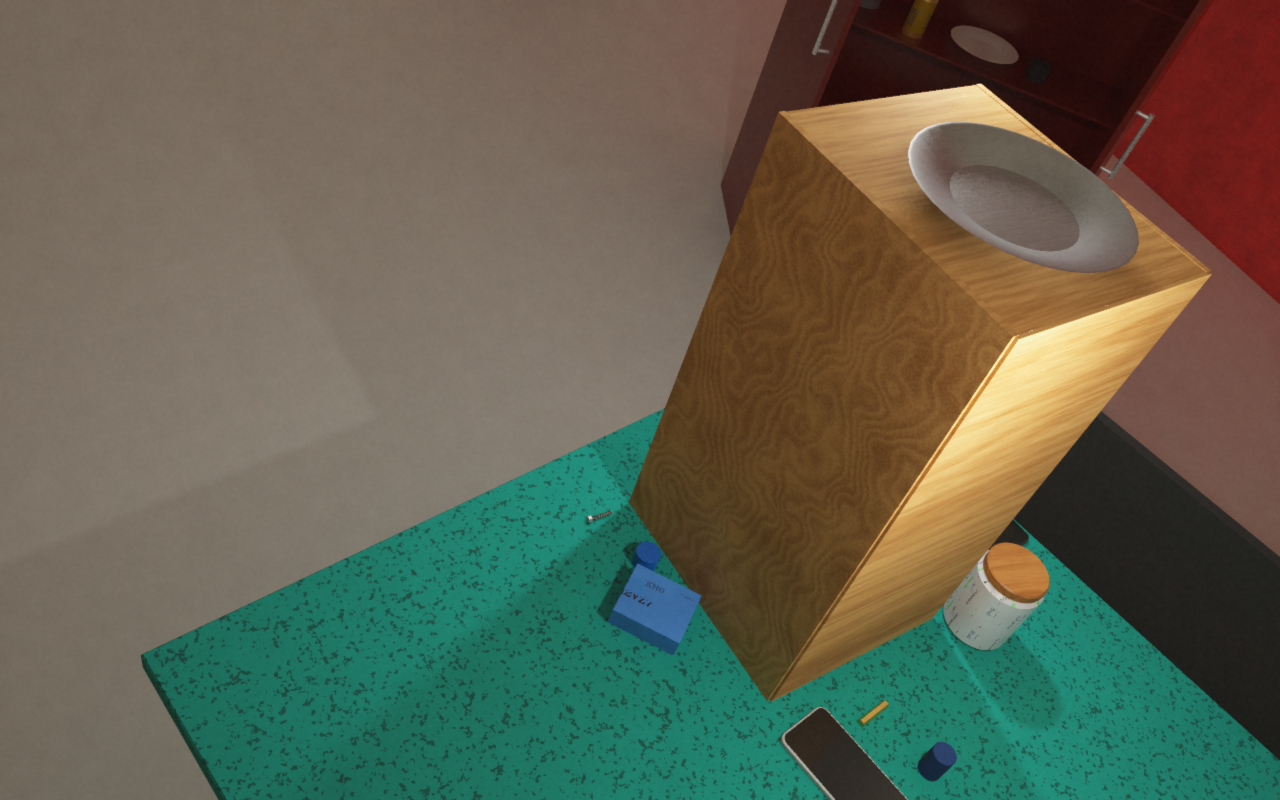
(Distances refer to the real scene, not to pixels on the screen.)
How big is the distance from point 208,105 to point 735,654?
88.17 inches

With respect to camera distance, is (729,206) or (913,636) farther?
(729,206)

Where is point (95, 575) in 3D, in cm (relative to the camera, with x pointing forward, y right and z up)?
(182.3, -92.9, -29.9)

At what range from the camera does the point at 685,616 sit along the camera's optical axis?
1.25m

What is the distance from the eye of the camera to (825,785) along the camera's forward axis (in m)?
1.16

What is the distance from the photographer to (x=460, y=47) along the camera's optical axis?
329.5 centimetres

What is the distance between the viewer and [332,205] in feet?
8.65

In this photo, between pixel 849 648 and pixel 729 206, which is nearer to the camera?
pixel 849 648

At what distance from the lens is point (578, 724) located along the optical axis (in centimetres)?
115.2

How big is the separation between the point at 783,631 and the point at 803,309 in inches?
14.68

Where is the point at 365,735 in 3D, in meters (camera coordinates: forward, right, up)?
(1.086, -0.279, -0.341)

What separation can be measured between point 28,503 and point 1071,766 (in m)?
1.72

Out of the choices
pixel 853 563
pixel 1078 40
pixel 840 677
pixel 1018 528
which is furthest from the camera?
pixel 1078 40

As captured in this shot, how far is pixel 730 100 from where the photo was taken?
348.0 centimetres

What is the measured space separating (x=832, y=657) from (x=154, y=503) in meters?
1.32

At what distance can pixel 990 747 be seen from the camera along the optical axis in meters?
1.26

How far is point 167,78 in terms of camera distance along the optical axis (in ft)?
9.27

